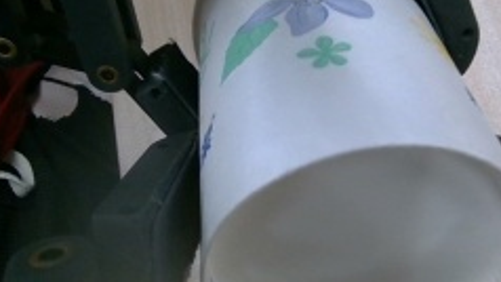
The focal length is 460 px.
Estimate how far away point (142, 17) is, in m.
0.202
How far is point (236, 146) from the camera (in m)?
0.062
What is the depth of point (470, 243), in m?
0.066
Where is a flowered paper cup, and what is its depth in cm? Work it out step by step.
Location: (371, 213)
Edges: (202, 143), (490, 133)
Apparent size = √((490 − 202)² + (143 − 133)²) = 288 px
Physical size ≈ 4.1 cm
Depth = focal length × physical size ÷ apparent size = 460 × 4.1 ÷ 288 = 6.5 cm
